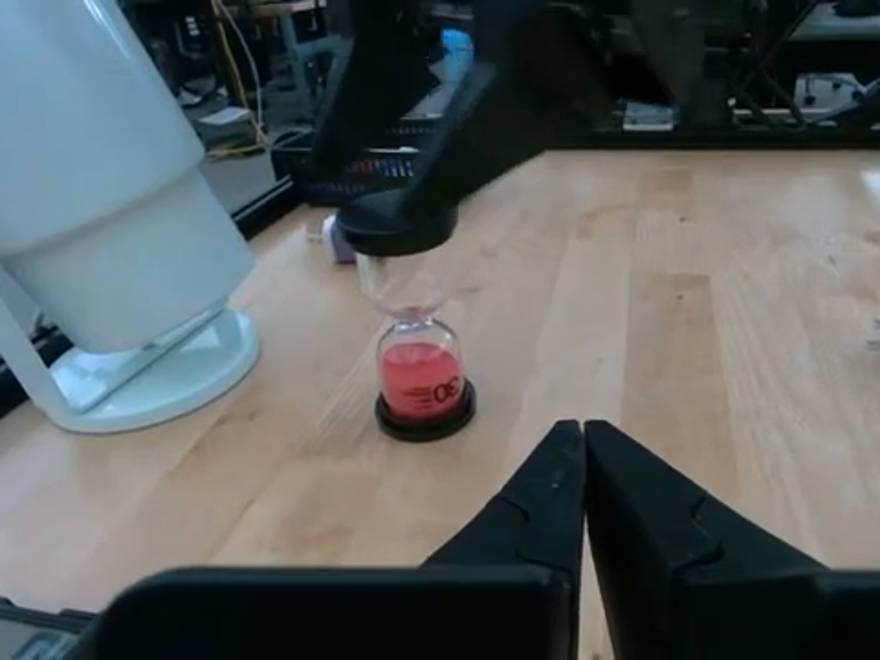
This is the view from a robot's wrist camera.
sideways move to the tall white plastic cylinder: 17.8 cm left
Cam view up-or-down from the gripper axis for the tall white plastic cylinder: Up
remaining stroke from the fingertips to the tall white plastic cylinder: 13.1 cm
